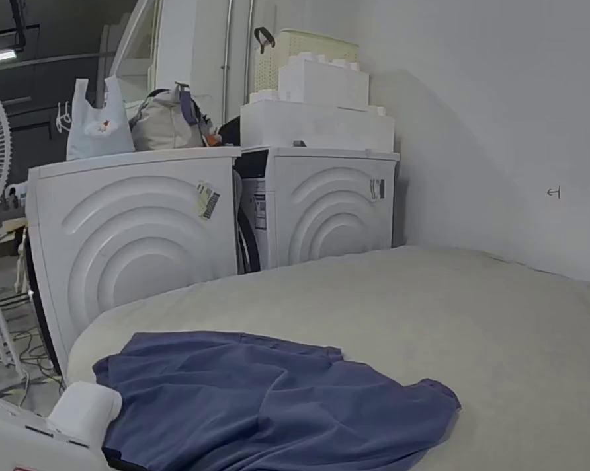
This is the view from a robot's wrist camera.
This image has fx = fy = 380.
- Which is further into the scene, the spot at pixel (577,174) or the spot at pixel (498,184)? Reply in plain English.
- Comparing the spot at pixel (577,174) with the spot at pixel (498,184), the object at greater depth is the spot at pixel (498,184).
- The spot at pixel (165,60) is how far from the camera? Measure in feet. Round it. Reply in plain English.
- The photo places the spot at pixel (165,60) at a depth of 7 ft.
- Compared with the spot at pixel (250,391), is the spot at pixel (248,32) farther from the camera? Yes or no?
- Yes.
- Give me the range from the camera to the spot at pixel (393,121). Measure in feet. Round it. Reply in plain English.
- The camera sees the spot at pixel (393,121) at a depth of 5 ft.
